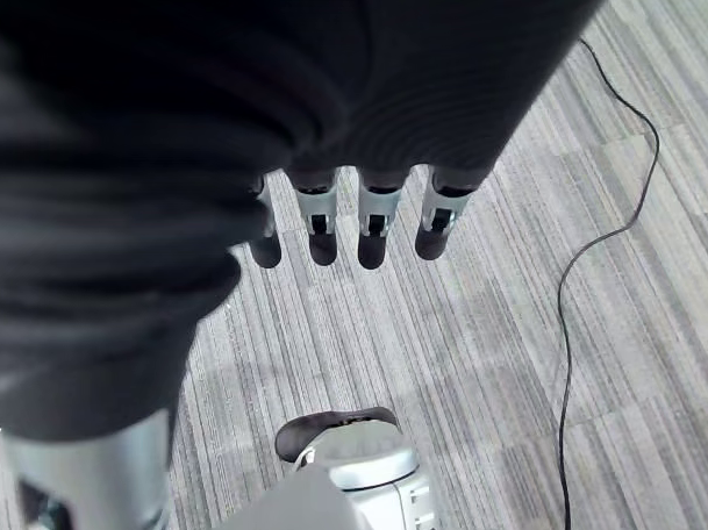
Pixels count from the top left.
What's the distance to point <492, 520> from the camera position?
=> 56.4 centimeters.
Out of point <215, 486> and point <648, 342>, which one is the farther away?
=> Point <648, 342>.
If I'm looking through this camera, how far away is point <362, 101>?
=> 6.9 centimeters.
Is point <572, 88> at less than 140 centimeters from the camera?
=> Yep.
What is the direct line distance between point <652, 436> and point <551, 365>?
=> 19.3 centimeters.
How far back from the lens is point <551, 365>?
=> 63.8 centimeters.
